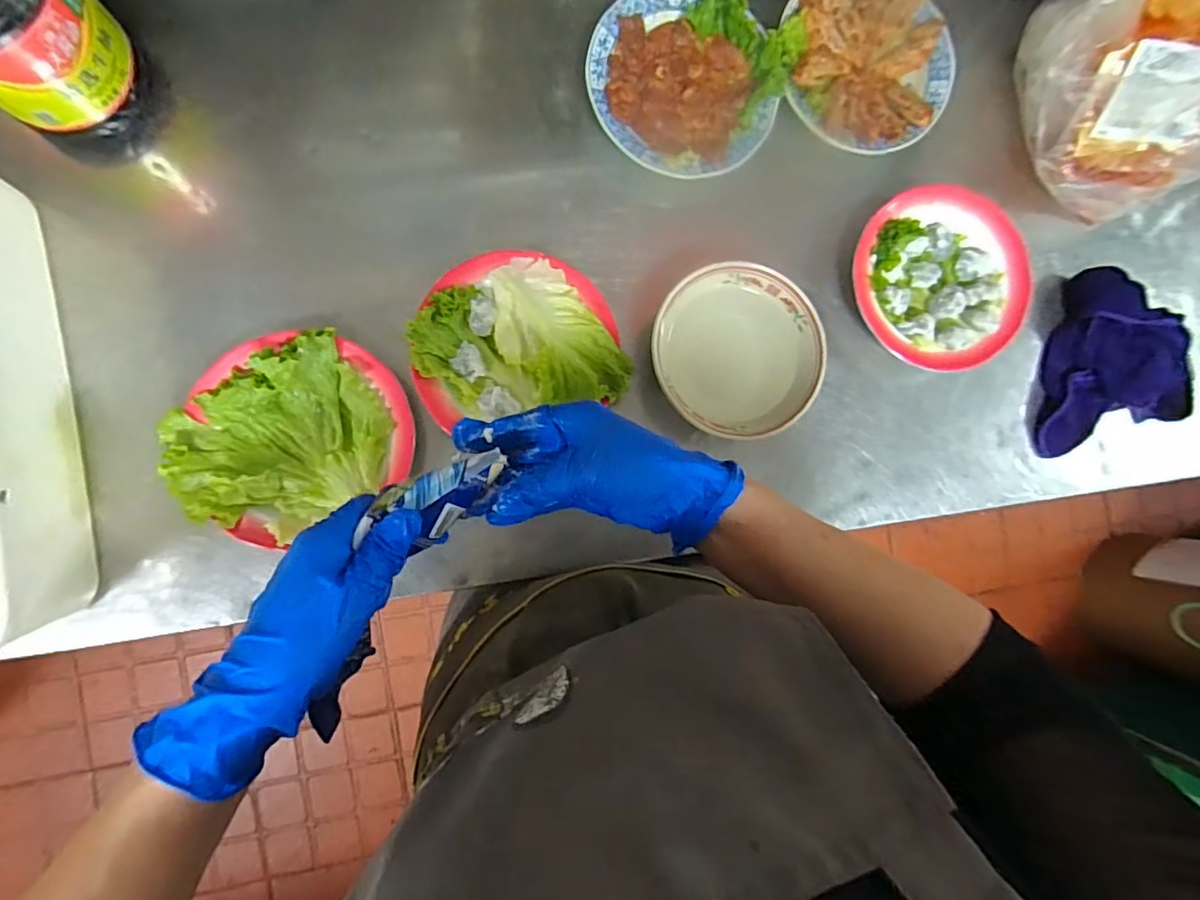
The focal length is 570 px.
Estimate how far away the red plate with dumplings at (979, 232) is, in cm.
52.6
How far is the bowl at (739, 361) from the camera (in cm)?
50.3
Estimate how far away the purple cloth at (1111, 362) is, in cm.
56.0
